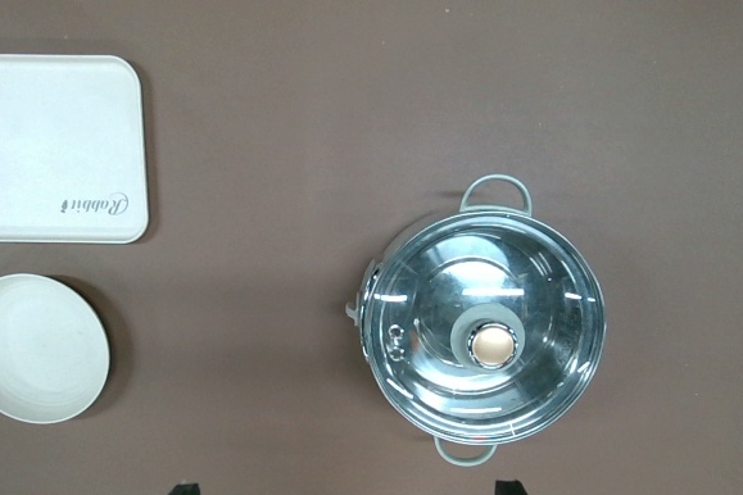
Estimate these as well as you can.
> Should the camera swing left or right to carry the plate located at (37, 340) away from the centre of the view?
right
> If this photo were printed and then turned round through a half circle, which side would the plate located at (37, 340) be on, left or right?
right
